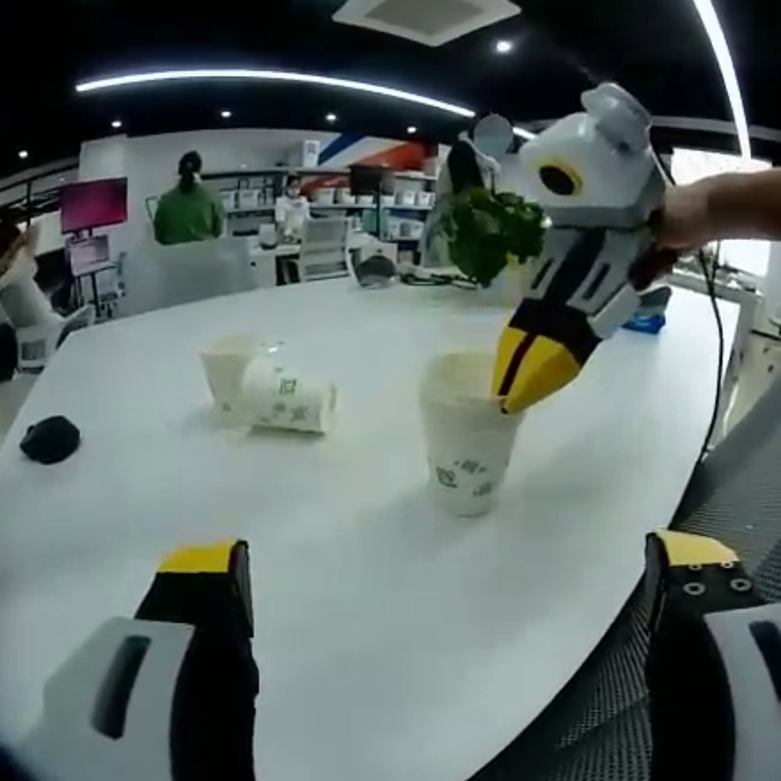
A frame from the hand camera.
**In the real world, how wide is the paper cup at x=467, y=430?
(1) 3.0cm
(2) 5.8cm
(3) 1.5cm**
(2)

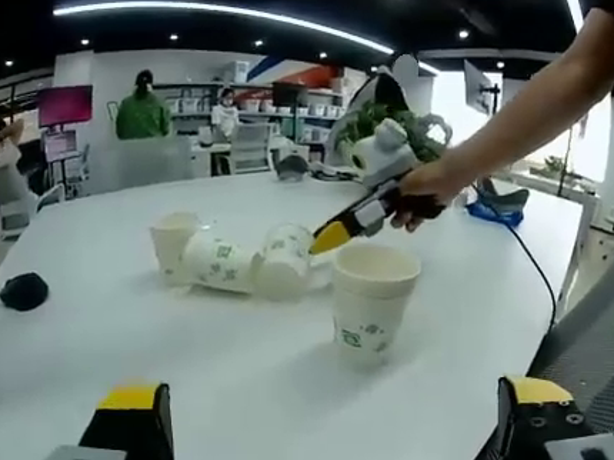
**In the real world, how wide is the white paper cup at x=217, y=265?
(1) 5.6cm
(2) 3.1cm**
(1)

